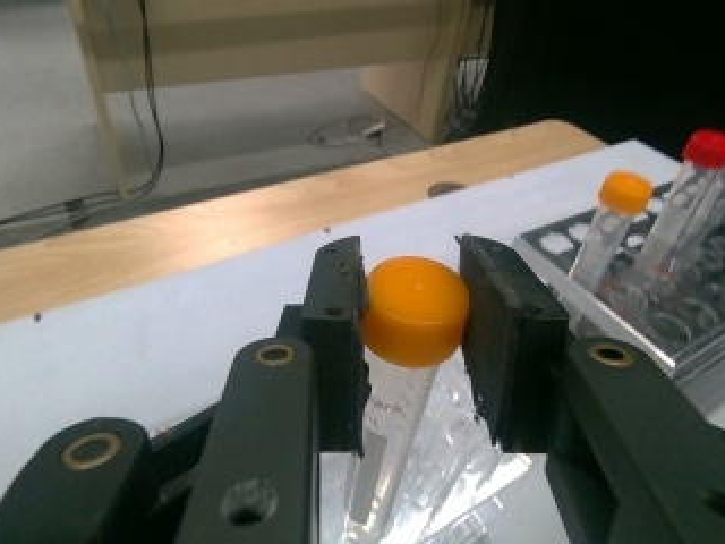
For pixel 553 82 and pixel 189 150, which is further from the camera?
pixel 189 150

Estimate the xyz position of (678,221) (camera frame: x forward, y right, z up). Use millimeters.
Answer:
(273, 176, 28)

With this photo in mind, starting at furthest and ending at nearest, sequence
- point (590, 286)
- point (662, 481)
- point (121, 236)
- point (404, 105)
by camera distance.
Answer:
point (404, 105)
point (121, 236)
point (590, 286)
point (662, 481)

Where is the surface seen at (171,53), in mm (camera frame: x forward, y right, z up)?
(1304, -511, 583)

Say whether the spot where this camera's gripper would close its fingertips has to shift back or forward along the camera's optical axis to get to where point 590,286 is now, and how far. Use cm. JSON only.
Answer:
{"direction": "forward", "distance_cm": 13.9}

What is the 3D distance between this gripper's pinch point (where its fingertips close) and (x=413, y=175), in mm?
399

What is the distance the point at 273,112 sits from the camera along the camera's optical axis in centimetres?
209.3

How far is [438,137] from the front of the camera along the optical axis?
1924 mm

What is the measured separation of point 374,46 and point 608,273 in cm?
152.0

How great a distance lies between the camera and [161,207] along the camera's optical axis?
1.522 metres

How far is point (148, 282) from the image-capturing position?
0.324 metres

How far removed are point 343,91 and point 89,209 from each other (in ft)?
4.259

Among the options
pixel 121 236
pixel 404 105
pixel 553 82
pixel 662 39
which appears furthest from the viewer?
pixel 404 105

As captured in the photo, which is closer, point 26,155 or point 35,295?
point 35,295

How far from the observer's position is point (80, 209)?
58.58 inches

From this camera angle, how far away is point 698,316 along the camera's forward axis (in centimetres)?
24.2

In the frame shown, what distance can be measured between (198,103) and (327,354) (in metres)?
2.258

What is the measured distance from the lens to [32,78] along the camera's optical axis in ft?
7.035

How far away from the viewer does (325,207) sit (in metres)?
0.442

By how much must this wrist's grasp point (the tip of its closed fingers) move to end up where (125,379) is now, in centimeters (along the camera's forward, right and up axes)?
(15.6, -13.9, -5.7)

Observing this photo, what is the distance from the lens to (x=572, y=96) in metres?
1.298

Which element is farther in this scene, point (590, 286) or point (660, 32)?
point (660, 32)

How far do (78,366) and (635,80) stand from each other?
4.115 feet

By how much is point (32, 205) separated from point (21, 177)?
178 millimetres

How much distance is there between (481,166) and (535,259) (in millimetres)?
277

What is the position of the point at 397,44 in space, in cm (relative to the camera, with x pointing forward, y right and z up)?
(162.1, 11.6, 75.1)

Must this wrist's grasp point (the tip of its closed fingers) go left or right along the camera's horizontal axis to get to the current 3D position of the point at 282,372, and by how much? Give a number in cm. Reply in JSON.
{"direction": "left", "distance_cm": 2.0}
